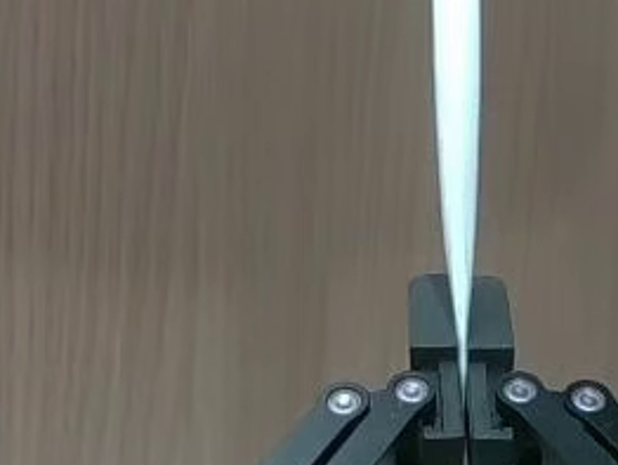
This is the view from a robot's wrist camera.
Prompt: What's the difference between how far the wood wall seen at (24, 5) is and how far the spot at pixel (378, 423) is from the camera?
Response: ~11.8 centimeters

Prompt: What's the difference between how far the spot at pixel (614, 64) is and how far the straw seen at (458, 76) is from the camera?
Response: ~30.0 centimeters

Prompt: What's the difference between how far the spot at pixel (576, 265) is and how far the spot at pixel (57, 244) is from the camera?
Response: ~17.8 centimeters

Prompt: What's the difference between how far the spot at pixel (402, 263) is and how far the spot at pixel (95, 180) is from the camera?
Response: ~9.4 centimeters

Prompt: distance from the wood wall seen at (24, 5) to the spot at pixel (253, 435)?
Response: ~18.1 centimeters

